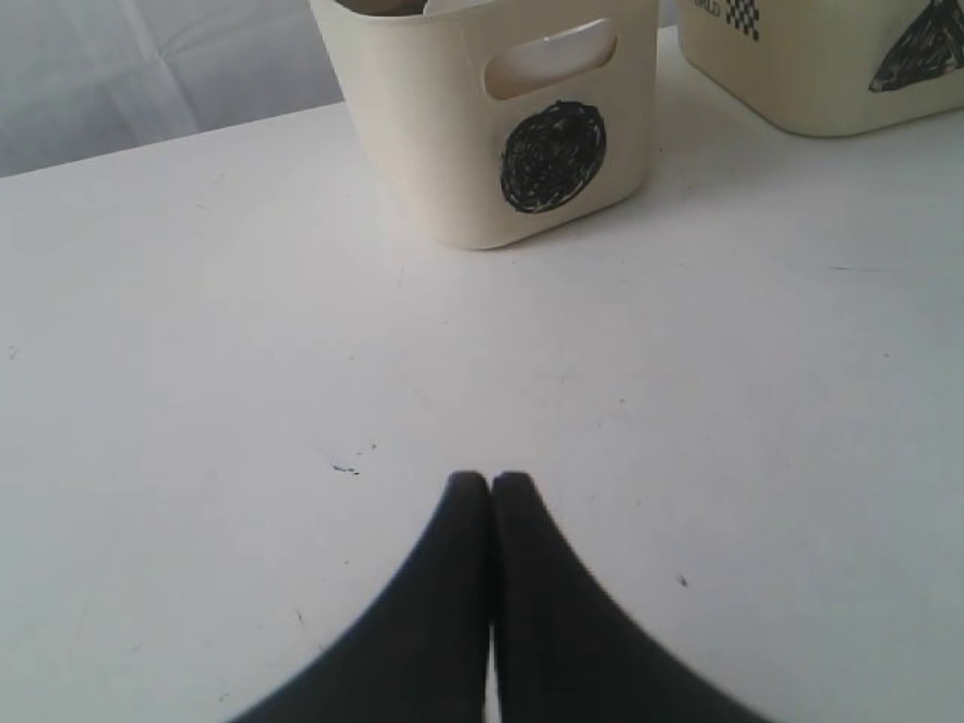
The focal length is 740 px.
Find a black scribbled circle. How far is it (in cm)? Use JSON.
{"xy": [553, 157], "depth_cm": 42.1}
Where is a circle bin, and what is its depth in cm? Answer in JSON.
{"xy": [497, 157], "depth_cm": 40.7}
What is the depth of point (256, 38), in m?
0.705
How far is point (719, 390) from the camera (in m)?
0.330
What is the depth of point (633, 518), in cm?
28.4
